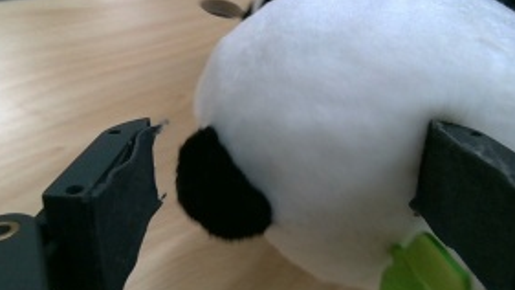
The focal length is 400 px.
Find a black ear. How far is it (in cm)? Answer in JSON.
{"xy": [220, 189], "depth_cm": 13.8}
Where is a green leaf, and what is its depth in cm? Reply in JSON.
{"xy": [418, 287], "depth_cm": 12.6}
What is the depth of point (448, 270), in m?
0.10
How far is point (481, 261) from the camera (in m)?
0.08
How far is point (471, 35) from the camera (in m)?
0.12
